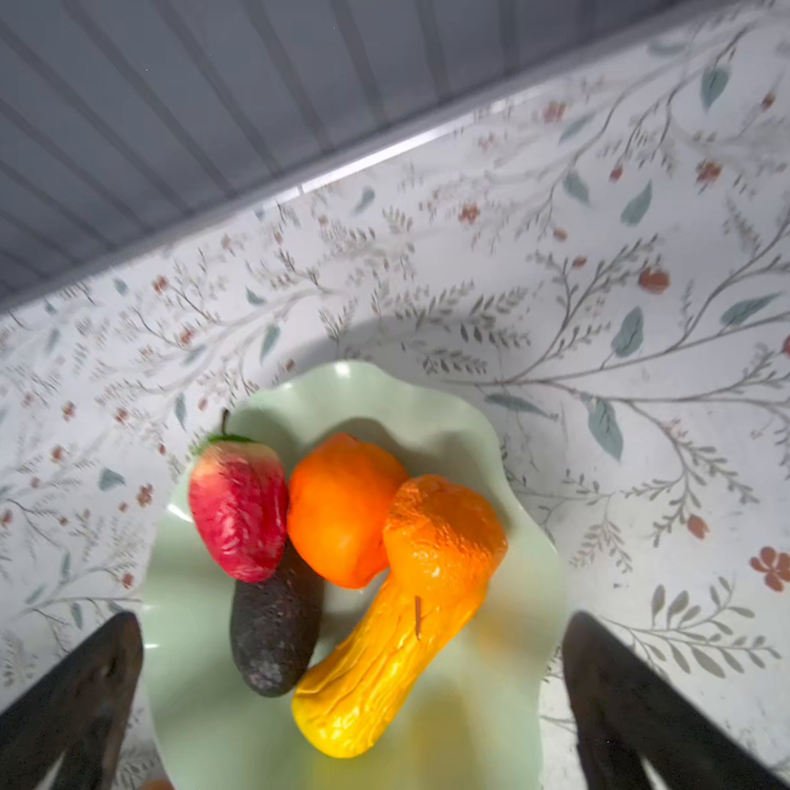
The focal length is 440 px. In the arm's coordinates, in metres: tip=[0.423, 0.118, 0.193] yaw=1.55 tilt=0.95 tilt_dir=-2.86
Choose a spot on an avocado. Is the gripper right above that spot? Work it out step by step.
Avocado: pixel (277, 607)
Where the gripper would land: (461, 612)
Offset right in the image ≈ -0.097 m
Offset up in the image ≈ 0.002 m
Image right, in the arm's axes = (cos(yaw), sin(yaw)) = (cos(1.55), sin(1.55)) = (0.021, 1.000)
Image up, in the arm's axes = (-sin(yaw), cos(yaw)) = (-1.000, 0.021)
Move = offset right × image right + offset up × image up = -0.097 × (0.021, 1.000) + 0.002 × (-1.000, 0.021) = (-0.004, -0.097) m
Target = tip + move = (0.423, 0.118) + (-0.004, -0.097) = (0.419, 0.021) m
Distance to move = √((-0.004)² + (-0.097)²) = 0.097 m
Lined up (within 0.02 m)? 0.097 ≥ 0.02, so no
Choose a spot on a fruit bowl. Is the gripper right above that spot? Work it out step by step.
Fruit bowl: pixel (461, 738)
Where the gripper would land: (461, 612)
Offset right in the image ≈ -0.007 m
Offset up in the image ≈ -0.049 m
Image right, in the arm's axes = (cos(yaw), sin(yaw)) = (cos(1.55), sin(1.55)) = (0.021, 1.000)
Image up, in the arm's axes = (-sin(yaw), cos(yaw)) = (-1.000, 0.021)
Move = offset right × image right + offset up × image up = -0.007 × (0.021, 1.000) + (-0.049) × (-1.000, 0.021) = (0.049, -0.008) m
Target = tip + move = (0.423, 0.118) + (0.049, -0.008) = (0.472, 0.110) m
Distance to move = √(0.049² + (-0.008)²) = 0.050 m
Lined up (within 0.02 m)? 0.050 ≥ 0.02, so no
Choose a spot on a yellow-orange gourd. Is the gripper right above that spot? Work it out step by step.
Yellow-orange gourd: pixel (444, 530)
Where the gripper would land: (461, 612)
Offset right in the image ≈ 0.004 m
Offset up in the image ≈ 0.030 m
Image right, in the arm's axes = (cos(yaw), sin(yaw)) = (cos(1.55), sin(1.55)) = (0.021, 1.000)
Image up, in the arm's axes = (-sin(yaw), cos(yaw)) = (-1.000, 0.021)
Move = offset right × image right + offset up × image up = 0.004 × (0.021, 1.000) + 0.030 × (-1.000, 0.021) = (-0.030, 0.005) m
Target = tip + move = (0.423, 0.118) + (-0.030, 0.005) = (0.393, 0.123) m
Distance to move = √((-0.030)² + 0.005²) = 0.030 m
Lined up (within 0.02 m)? 0.030 ≥ 0.02, so no
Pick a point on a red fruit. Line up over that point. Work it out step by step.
Red fruit: pixel (237, 492)
Where the gripper would land: (461, 612)
Offset right in the image ≈ -0.098 m
Offset up in the image ≈ 0.053 m
Image right, in the arm's axes = (cos(yaw), sin(yaw)) = (cos(1.55), sin(1.55)) = (0.021, 1.000)
Image up, in the arm's axes = (-sin(yaw), cos(yaw)) = (-1.000, 0.021)
Move = offset right × image right + offset up × image up = -0.098 × (0.021, 1.000) + 0.053 × (-1.000, 0.021) = (-0.055, -0.097) m
Target = tip + move = (0.423, 0.118) + (-0.055, -0.097) = (0.368, 0.021) m
Distance to move = √((-0.055)² + (-0.097)²) = 0.112 m
Lined up before the move (within 0.02 m)? 0.112 ≥ 0.02, so no
